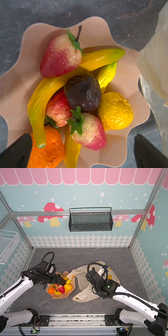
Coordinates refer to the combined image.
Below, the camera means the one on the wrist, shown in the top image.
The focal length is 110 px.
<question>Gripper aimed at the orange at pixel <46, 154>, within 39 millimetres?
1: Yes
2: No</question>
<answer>2</answer>
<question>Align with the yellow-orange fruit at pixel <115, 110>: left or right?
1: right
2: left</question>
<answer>1</answer>
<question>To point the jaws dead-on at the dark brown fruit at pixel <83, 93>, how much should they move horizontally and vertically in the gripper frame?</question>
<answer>4 millimetres to the right, 3 millimetres up.</answer>
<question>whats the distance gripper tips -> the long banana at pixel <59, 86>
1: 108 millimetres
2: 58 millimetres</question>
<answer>1</answer>
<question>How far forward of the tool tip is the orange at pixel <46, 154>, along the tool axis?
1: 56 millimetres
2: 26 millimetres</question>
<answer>2</answer>
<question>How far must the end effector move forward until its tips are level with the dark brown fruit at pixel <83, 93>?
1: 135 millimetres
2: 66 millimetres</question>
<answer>2</answer>
